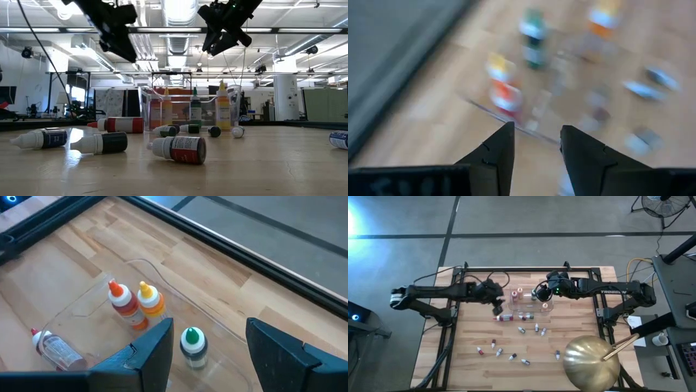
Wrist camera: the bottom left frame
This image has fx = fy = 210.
### Lining up with the green-capped bottle located at [194, 345] — what's the left/right and up/down move for the gripper? Tell me briefly.
Move 12 millimeters to the left and 77 millimeters down.

### The green-capped bottle located at [194, 345] is how far from the camera? Tell me briefly.
The depth is 228 millimeters.

